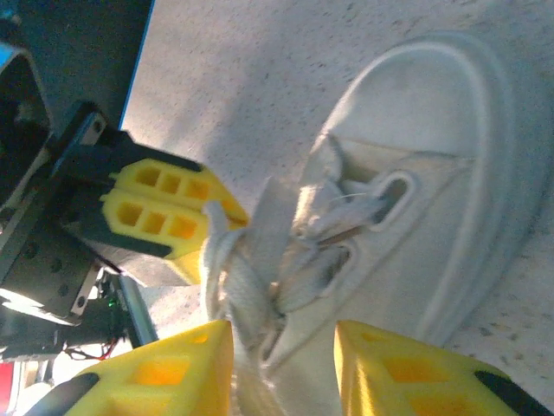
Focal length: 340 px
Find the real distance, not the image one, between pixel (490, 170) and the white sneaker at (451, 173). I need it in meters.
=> Between pixel (490, 170) and the white sneaker at (451, 173), the distance is 0.013m.
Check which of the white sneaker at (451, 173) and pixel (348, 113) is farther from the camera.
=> Between the white sneaker at (451, 173) and pixel (348, 113), the greater distance from the camera belongs to pixel (348, 113).
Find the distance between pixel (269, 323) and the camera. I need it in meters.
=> The range from the camera to pixel (269, 323) is 0.126m.
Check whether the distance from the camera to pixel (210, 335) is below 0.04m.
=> no
